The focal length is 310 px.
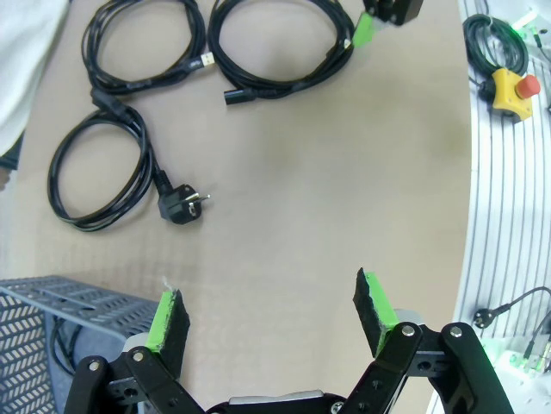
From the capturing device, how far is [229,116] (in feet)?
1.076

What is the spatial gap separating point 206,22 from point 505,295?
2.125 feet

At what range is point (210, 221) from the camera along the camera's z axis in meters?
0.324

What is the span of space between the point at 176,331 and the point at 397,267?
10.38 inches

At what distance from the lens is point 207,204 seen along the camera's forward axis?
32.5 cm

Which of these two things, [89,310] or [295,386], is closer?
[89,310]

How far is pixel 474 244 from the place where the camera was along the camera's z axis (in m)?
0.456

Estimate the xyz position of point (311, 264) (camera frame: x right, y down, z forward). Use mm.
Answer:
(36, 55, 319)

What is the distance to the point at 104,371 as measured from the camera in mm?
80

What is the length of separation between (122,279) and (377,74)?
377 millimetres

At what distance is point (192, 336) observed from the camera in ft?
1.048

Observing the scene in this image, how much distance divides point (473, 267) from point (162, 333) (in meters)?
0.520

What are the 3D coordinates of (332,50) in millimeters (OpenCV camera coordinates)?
(64, -183, 320)

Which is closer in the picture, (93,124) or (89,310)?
(89,310)

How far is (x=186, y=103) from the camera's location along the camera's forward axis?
330mm

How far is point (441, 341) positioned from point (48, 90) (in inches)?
19.92

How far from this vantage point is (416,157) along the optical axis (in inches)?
12.62

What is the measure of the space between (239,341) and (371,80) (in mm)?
326

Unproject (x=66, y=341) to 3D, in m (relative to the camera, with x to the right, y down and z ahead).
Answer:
(-0.275, 0.171, 0.319)

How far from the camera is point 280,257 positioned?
0.320m
